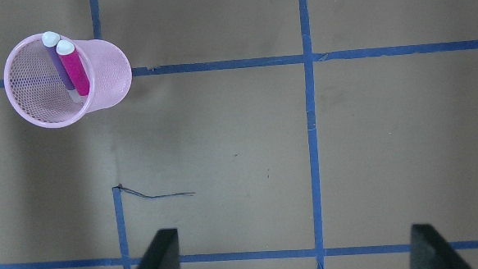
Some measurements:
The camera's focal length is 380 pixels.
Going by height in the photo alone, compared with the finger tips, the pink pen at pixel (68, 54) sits higher.
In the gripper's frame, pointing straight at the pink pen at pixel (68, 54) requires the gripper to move up.
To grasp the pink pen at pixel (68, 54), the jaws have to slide left.
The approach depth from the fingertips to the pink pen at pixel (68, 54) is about 20.0cm.
